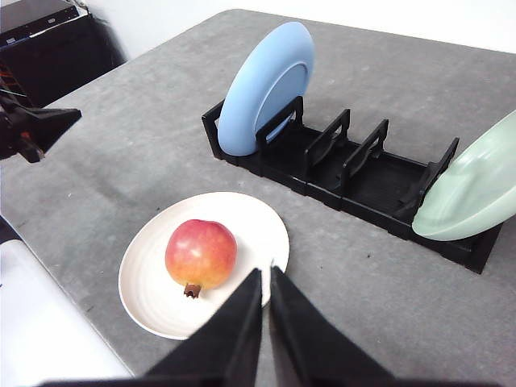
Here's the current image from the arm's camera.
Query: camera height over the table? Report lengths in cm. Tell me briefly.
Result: The camera is 36.7 cm above the table.
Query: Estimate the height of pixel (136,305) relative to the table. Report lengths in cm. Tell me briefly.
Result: Pixel (136,305) is 1.7 cm above the table.
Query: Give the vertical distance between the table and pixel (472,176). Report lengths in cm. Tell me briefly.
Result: Pixel (472,176) is 3.6 cm above the table.
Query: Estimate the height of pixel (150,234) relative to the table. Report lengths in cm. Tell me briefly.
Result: Measured up from the table, pixel (150,234) is at 1.7 cm.
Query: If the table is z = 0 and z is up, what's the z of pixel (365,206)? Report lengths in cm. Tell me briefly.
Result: Pixel (365,206) is 2.0 cm above the table.
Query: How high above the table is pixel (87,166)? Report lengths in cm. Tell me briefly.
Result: Measured up from the table, pixel (87,166) is at 0.0 cm.
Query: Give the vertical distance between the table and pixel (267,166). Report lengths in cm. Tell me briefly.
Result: Pixel (267,166) is 2.1 cm above the table.
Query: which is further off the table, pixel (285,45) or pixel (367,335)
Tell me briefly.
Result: Of pixel (285,45) and pixel (367,335), pixel (285,45) is higher.
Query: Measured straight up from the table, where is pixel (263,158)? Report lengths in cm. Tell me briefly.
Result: Relative to the table, the height of pixel (263,158) is 2.8 cm.
